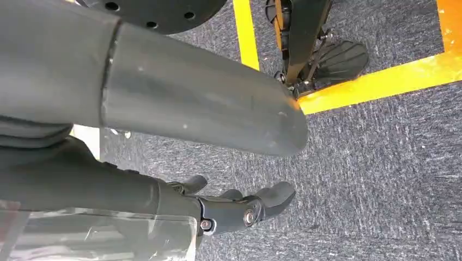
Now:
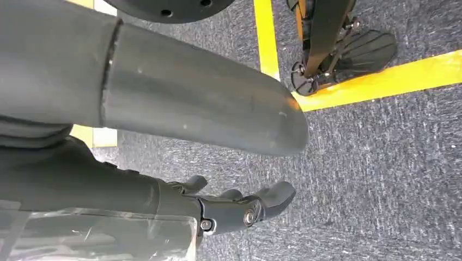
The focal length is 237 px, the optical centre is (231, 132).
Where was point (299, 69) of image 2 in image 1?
[280, 78]
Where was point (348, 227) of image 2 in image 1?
[333, 229]
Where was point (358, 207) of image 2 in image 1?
[341, 209]
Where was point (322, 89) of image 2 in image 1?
[303, 97]
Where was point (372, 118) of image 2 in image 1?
[350, 123]
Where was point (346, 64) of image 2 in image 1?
[323, 73]
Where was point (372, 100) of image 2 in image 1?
[349, 106]
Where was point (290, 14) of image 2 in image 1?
[269, 26]
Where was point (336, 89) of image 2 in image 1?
[316, 96]
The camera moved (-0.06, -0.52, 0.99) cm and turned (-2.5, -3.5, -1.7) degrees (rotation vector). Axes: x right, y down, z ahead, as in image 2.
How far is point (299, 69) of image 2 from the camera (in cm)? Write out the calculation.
Same point in image 1: (280, 78)
Lens distortion: small
With the camera's turn undone = (280, 78) rotated by (2.5, 3.5, 1.7) degrees = (298, 68)
Shift in x = 298 - 299 = -1 px, too small to triangulate
Depth by eye ≈ 54.5 cm
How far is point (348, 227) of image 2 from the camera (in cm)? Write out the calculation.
Same point in image 1: (333, 229)
Lens distortion: small
With the camera's turn undone = (333, 229) rotated by (2.5, 3.5, 1.7) degrees = (346, 223)
Shift in y = 223 - 227 = -4 px, too small to triangulate
Depth by eye ≈ 53.6 cm
